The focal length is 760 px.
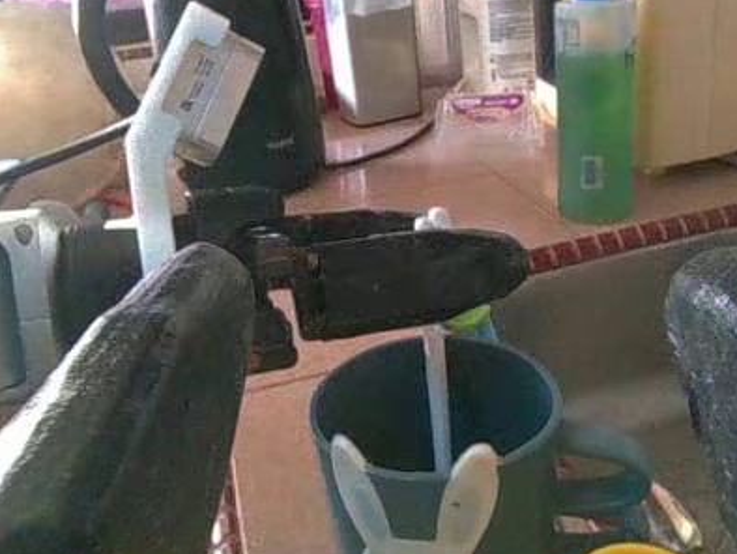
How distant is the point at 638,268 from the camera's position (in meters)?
0.565

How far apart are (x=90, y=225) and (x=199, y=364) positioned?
16.8 cm

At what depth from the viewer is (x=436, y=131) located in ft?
2.843

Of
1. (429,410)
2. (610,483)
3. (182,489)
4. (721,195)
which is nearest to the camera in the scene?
(182,489)

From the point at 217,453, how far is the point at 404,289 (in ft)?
0.477

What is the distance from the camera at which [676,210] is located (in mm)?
588

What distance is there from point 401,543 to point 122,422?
0.615 ft

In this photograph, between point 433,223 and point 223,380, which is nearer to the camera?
point 223,380

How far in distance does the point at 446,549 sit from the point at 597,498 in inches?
2.17

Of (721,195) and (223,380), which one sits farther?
(721,195)

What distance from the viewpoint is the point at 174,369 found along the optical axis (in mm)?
73

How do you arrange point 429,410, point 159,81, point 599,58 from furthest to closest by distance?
point 599,58
point 429,410
point 159,81

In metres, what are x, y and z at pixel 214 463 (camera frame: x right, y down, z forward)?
(-0.017, 0.020, 0.085)

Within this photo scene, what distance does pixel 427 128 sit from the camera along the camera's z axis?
87.7 cm

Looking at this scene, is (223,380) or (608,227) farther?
(608,227)

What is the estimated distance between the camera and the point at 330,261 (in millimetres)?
225

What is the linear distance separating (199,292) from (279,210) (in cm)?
16.2

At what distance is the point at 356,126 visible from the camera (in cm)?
92.6

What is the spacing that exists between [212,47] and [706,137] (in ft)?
1.709

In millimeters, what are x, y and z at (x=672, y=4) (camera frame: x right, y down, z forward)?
(236, -211, 562)

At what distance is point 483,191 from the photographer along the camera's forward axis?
0.678m

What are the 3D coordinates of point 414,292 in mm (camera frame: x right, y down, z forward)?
(14, 5, 230)

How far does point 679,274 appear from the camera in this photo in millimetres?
95
